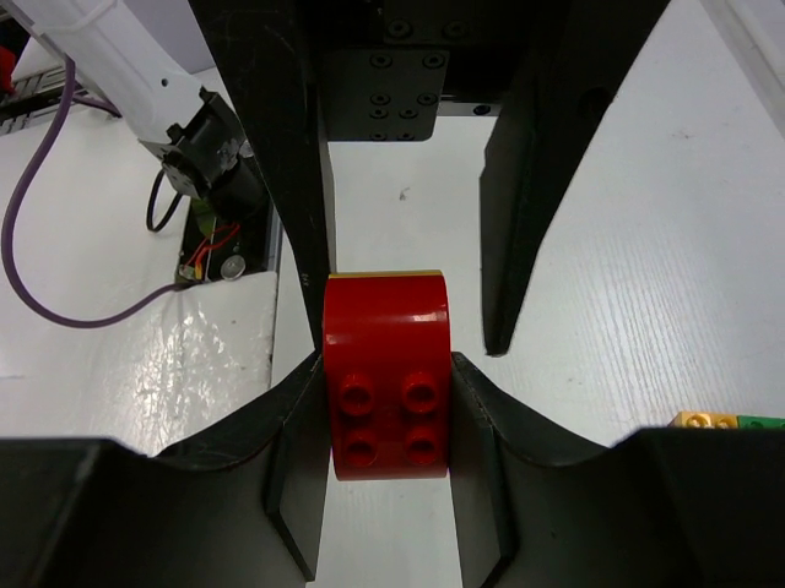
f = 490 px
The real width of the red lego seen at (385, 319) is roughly 3.2 cm.
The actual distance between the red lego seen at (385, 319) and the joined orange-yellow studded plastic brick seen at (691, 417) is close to 27.5 cm.
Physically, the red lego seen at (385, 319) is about 5.7 cm in length.
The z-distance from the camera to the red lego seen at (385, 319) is 12.5 cm.
